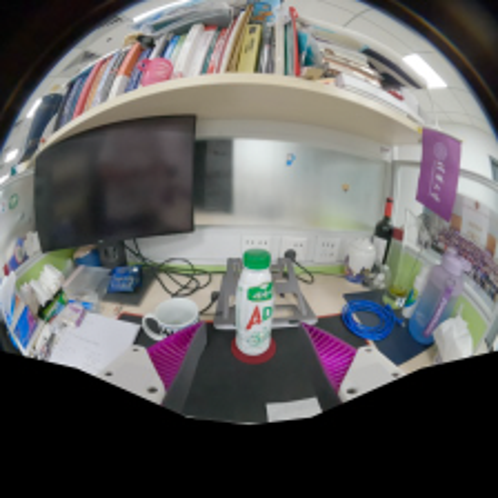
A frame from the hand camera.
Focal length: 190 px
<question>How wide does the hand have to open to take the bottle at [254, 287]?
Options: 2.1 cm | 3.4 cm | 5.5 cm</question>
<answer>5.5 cm</answer>
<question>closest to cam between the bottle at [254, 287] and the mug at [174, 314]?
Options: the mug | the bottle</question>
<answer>the bottle</answer>
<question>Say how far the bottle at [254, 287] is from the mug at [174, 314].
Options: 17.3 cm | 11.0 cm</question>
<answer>17.3 cm</answer>
